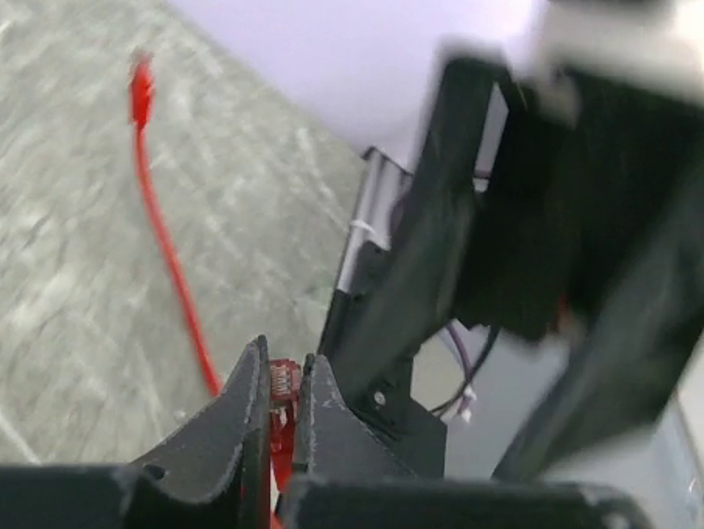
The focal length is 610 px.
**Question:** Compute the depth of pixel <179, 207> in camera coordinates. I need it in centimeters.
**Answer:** 44.7 centimetres

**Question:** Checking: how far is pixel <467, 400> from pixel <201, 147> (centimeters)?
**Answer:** 31.4 centimetres

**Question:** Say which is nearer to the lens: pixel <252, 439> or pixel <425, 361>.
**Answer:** pixel <252, 439>

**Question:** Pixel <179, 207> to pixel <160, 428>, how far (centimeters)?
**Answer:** 18.1 centimetres

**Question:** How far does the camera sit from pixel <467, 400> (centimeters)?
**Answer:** 52.8 centimetres

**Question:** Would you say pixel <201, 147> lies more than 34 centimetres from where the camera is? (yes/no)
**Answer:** yes

